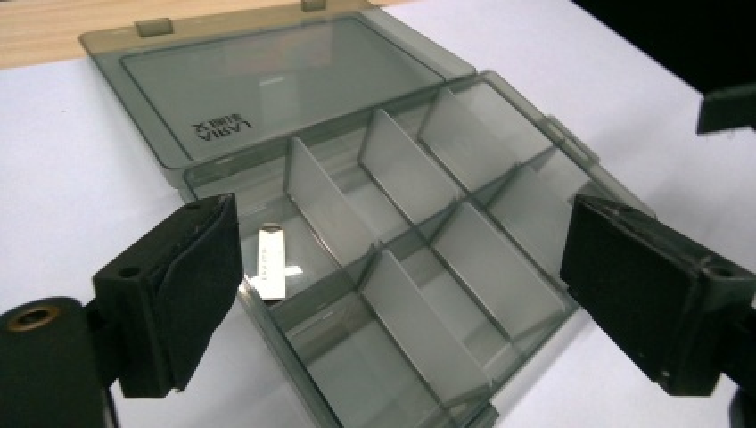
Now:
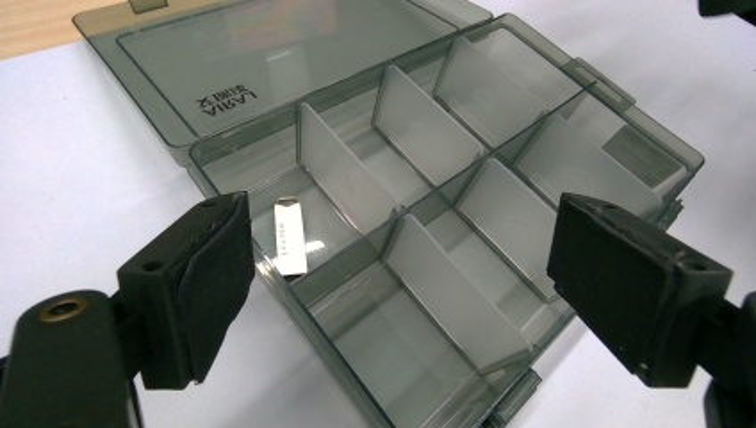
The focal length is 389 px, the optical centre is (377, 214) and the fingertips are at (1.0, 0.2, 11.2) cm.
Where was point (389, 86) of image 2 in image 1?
[376, 127]
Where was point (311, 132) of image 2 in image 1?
[300, 165]
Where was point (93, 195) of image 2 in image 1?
[81, 207]
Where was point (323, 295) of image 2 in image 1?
[299, 321]
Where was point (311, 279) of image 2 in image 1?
[289, 305]
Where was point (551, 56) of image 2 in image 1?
[527, 112]
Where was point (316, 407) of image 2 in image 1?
out of view
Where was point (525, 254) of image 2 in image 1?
[493, 294]
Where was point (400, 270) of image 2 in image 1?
[374, 301]
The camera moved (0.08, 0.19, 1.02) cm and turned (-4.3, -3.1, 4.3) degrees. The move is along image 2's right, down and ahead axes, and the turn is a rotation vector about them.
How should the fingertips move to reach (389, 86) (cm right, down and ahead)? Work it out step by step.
Match in image 1: (376, 127)
Lens distortion: small
Corrected for the turn = (376, 127) rotated by (4.3, 3.1, -4.3) degrees = (389, 95)
Shift in y = 95 - 86 = 9 px, too small to triangulate
Depth ≈ 18.6 cm
Right of the camera = (x - centre x) · depth / focal length = (389 - 377) · 18.6 / 389 = 0.6 cm
Down from the camera = (y - centre y) · depth / focal length = (86 - 214) · 18.6 / 389 = -6.1 cm
From the fingertips = (right, down, depth) - fingertips = (0.6, -6.1, 18.6) - (1.0, 0.2, 11.2) = (-0.4, -6.3, 7.4) cm
If I closed now, would that point be between the fingertips? no
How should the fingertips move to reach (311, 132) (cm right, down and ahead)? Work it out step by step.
Match in image 1: (300, 165)
Lens distortion: small
Corrected for the turn = (300, 165) rotated by (4.3, 3.1, -4.3) degrees = (316, 141)
Shift in y = 141 - 132 = 9 px, too small to triangulate
Depth ≈ 16.5 cm
Right of the camera = (x - centre x) · depth / focal length = (311 - 377) · 16.5 / 389 = -2.8 cm
Down from the camera = (y - centre y) · depth / focal length = (132 - 214) · 16.5 / 389 = -3.5 cm
From the fingertips = (right, down, depth) - fingertips = (-2.8, -3.5, 16.5) - (1.0, 0.2, 11.2) = (-3.8, -3.7, 5.3) cm
If I closed now, would that point be between the fingertips? no
